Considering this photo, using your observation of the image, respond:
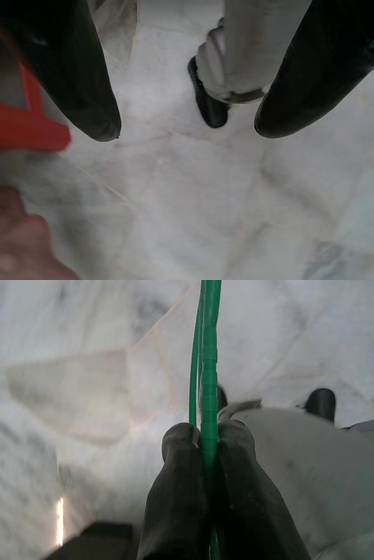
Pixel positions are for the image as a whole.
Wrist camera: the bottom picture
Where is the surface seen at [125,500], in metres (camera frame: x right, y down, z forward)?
(-0.190, 0.230, 0.695)

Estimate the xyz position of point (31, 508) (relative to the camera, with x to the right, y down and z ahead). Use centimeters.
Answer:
(-50.2, 27.0, 73.6)

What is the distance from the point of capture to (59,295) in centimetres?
58.4

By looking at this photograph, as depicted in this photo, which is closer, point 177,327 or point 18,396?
point 177,327

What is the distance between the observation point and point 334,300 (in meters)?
0.535

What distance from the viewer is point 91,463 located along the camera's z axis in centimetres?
67.5

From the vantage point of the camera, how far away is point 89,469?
2.229 feet

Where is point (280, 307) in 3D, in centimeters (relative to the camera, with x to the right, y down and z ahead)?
(21.6, -27.3, 54.7)

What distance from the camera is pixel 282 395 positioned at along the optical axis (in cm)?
58.5

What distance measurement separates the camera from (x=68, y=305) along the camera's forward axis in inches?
23.11

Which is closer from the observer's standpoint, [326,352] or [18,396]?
[326,352]

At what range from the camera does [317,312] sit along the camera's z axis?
1.784ft

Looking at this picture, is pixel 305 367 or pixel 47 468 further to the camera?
pixel 47 468

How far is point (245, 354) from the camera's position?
573 mm

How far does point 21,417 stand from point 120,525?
1.423ft

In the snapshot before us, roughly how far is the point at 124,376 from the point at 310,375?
18.37 inches

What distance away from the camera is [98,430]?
64.9cm

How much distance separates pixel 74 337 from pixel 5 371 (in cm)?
22.2

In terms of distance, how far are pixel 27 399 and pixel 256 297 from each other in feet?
2.171

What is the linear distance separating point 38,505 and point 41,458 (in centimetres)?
16.4

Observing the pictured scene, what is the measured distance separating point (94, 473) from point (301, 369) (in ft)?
2.071
